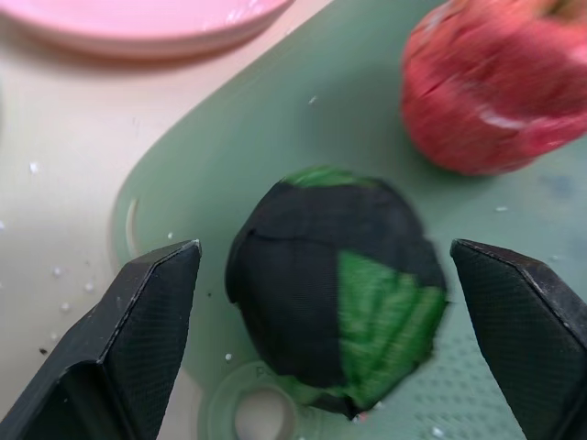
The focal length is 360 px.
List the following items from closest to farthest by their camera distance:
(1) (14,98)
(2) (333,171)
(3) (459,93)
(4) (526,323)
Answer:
(4) (526,323), (2) (333,171), (3) (459,93), (1) (14,98)

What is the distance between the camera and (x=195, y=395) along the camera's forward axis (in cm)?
11.4

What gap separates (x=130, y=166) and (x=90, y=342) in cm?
10.9

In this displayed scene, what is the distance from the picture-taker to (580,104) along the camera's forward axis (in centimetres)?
11.2

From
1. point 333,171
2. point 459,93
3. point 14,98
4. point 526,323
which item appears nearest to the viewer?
point 526,323

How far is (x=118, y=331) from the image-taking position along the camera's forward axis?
0.06 m

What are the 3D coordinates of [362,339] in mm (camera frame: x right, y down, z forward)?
(14, 24, 74)

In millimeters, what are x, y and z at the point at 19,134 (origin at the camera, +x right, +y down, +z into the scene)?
(-120, -39, 156)

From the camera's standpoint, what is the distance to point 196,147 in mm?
158

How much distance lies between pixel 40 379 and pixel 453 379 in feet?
0.39

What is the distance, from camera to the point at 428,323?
0.08 m

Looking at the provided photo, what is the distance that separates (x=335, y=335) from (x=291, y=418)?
2.16 inches

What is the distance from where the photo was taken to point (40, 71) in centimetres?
17.1

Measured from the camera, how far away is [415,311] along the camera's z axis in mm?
78

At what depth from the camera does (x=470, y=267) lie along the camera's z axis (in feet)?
0.31

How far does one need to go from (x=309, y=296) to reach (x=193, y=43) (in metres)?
0.15

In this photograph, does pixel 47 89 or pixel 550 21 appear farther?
pixel 47 89

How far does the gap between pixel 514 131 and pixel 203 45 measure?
0.480 ft

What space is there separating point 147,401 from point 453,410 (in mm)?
98

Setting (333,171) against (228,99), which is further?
(228,99)

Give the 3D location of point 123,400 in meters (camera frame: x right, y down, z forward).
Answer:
(-0.029, 0.030, 0.060)

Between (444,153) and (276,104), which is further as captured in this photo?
(276,104)

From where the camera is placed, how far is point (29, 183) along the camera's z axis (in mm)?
146
